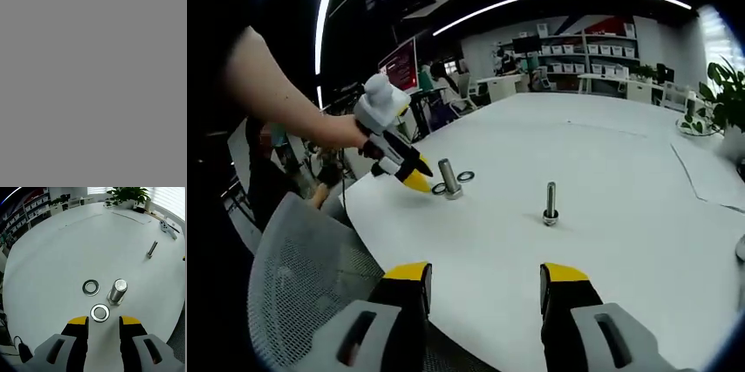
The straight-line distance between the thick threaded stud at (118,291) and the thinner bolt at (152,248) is 0.179 m.
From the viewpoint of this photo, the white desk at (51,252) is 0.252 m away.
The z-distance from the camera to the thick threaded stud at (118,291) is 0.097 m.
